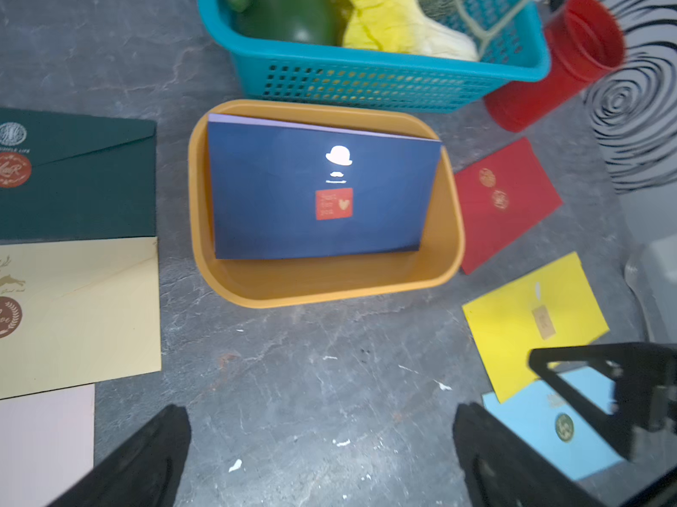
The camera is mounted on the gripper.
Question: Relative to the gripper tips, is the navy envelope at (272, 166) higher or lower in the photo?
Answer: Higher.

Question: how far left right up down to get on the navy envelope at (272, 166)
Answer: Left by 0.040m, then up by 0.038m.

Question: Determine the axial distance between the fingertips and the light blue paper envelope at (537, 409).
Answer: Approximately 0.164m.

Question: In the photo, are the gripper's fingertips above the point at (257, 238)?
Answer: No.

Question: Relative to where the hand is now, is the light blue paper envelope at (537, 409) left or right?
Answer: Right.

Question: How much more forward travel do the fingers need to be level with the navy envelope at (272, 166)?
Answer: Approximately 0.188m.

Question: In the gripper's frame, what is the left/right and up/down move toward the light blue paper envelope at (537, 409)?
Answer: Right by 0.261m, then down by 0.225m.

